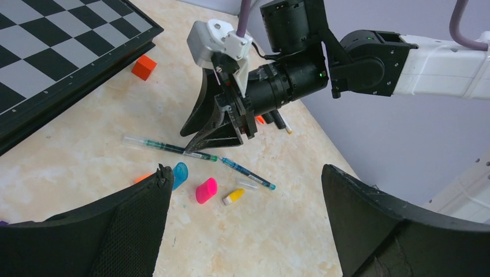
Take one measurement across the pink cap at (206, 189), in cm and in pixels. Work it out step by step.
True size ≈ 3.5 cm
Edge pixels: (196, 198), (216, 182)
Size in pixels = √((216 - 196)² + (198 - 182)²) = 26 px
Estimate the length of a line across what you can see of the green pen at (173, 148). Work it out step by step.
True size ≈ 13.9 cm
Edge pixels: (123, 138), (217, 157)
Size in pixels = √((217 - 123)² + (157 - 138)²) = 96 px
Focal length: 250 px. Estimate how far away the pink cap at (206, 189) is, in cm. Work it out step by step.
Distance = focal length × true size / size in pixels = 250 × 3.5 / 26 = 33.7 cm
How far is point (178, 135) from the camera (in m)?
0.381
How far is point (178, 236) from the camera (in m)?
0.296
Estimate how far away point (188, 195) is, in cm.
33.6
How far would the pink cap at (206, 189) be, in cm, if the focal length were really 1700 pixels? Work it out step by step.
Distance = focal length × true size / size in pixels = 1700 × 3.5 / 26 = 228.8 cm
